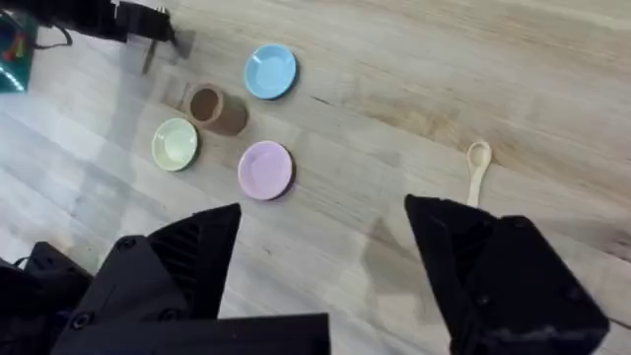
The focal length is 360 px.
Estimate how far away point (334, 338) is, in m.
0.428
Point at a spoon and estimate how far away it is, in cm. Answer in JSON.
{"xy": [476, 169], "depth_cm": 40.2}
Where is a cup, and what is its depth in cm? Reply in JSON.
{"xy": [214, 106], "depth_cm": 49.0}
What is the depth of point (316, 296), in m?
0.443
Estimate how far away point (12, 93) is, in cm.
67.8
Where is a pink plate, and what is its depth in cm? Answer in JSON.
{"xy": [263, 169], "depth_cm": 48.3}
